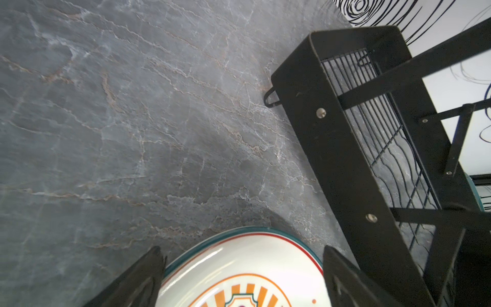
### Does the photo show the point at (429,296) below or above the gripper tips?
Below.

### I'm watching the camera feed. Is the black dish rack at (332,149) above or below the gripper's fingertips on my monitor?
Above.

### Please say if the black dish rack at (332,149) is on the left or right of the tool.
Right.

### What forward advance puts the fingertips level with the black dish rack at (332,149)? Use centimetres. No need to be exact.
Approximately 7 centimetres.

